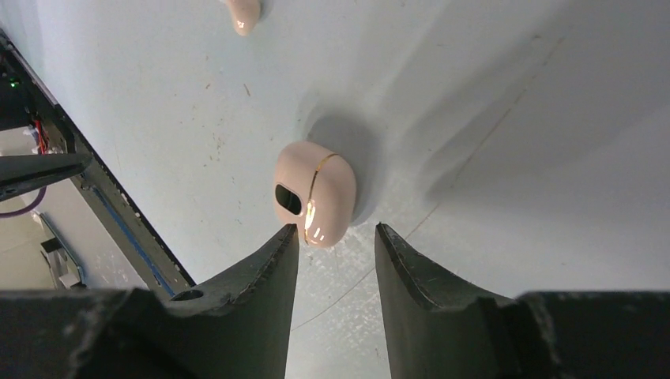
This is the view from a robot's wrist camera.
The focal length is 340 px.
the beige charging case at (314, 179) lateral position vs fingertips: left: 10 mm
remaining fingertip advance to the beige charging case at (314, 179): 21 mm
